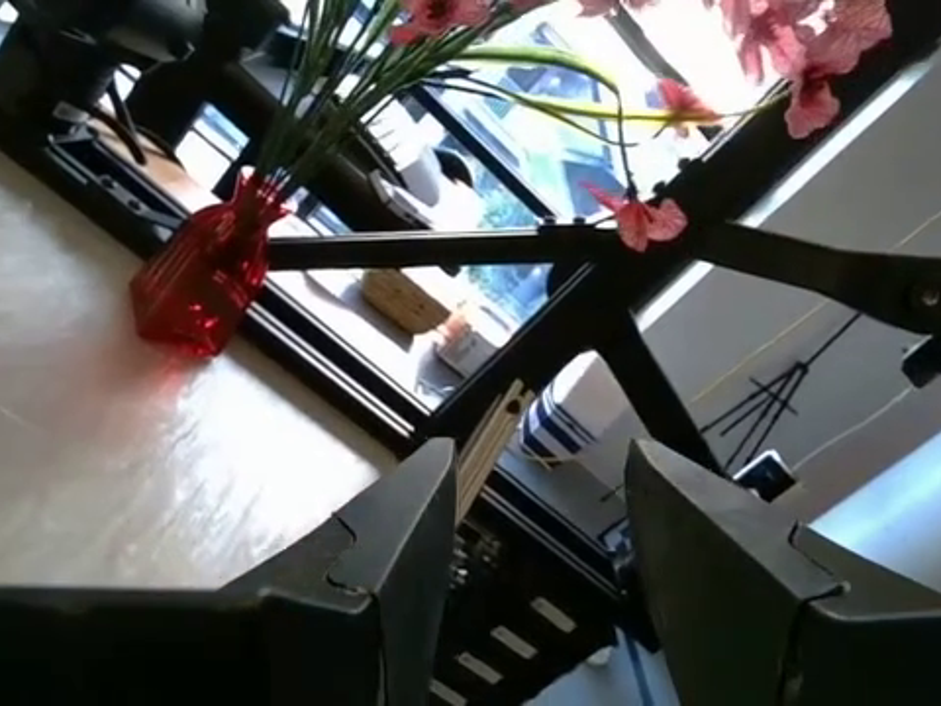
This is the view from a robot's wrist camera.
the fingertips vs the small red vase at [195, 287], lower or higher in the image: Lower.
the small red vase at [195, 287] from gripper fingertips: 12.3 in.
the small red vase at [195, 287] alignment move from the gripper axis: 6.6 in to the left, then 1.2 in down.
